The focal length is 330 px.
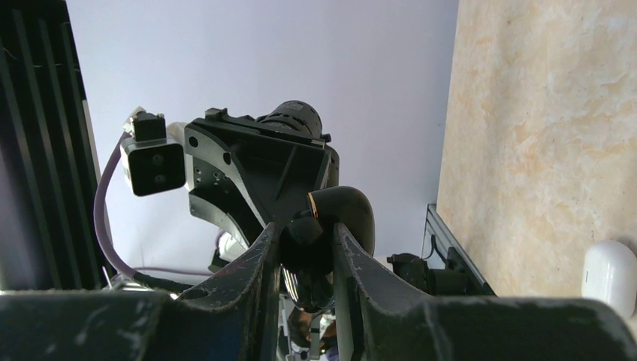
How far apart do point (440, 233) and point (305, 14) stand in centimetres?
59.7

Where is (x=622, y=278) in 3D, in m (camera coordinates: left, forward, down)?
(-0.240, 0.254, 0.076)

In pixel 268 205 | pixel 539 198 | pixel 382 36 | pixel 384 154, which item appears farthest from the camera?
pixel 384 154

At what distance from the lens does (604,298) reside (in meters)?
0.264

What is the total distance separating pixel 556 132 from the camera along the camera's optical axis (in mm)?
359

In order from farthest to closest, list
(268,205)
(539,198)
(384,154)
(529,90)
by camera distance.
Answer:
(384,154) → (529,90) → (539,198) → (268,205)

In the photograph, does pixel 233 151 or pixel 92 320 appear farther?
pixel 233 151

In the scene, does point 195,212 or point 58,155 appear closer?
point 195,212

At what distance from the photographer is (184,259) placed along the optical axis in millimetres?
987

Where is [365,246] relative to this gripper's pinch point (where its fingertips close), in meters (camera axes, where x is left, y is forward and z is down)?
(-0.027, 0.009, 0.010)

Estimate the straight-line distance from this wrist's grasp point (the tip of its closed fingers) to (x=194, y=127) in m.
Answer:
0.125

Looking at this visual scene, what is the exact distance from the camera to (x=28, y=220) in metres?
1.883

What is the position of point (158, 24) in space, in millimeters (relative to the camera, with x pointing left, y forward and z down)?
(392, 785, -386)

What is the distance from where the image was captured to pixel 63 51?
204.7 centimetres

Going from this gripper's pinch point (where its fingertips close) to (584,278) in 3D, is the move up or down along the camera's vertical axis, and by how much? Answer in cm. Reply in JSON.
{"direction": "down", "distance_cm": 6.4}

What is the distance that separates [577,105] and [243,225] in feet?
1.151

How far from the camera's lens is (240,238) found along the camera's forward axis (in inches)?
8.48

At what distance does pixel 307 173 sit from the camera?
0.213 meters

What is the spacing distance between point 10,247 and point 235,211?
7.615 feet

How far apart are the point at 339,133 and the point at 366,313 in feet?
2.551

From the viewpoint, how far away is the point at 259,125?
0.239m

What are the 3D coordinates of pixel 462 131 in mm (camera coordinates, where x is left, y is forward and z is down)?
(-286, 645, -101)

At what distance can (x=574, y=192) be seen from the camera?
0.331 meters

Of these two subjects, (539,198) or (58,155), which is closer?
(539,198)

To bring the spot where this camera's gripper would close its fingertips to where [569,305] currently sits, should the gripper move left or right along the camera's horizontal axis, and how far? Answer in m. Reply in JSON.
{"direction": "right", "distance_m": 0.030}

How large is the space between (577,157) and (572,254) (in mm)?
100

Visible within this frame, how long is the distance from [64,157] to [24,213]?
1.330ft
